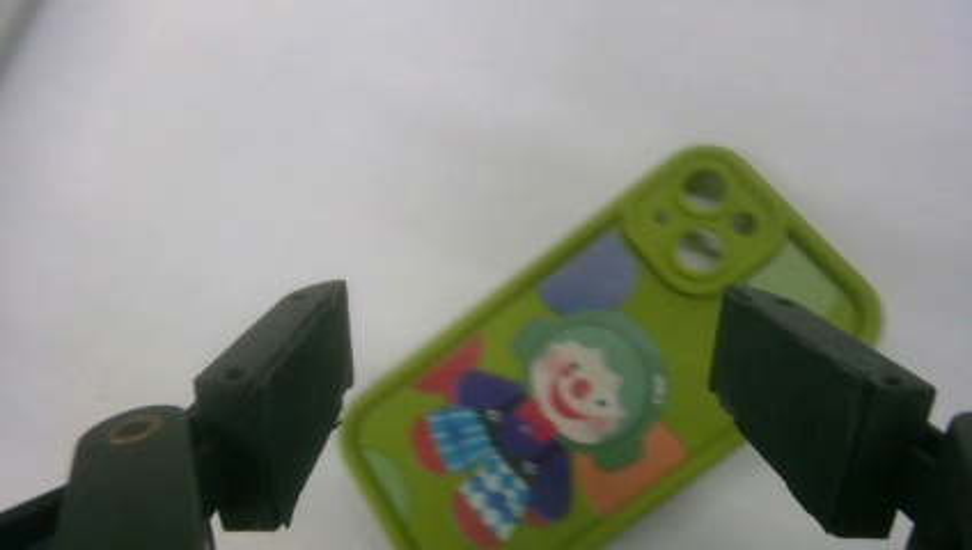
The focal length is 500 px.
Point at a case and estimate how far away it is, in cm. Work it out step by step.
Position in the image: (608, 388)
Edge pixels: (523, 273), (685, 484)
Size in the image = sqrt((685 - 523)^2 + (484 - 273)^2) = 266 px
Physical size ≈ 7.5 cm
Depth = focal length * physical size / size in the image = 500 * 7.5 / 266 = 14.1 cm
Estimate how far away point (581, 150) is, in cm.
17.2
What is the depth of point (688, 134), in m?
0.16
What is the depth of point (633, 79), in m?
0.17
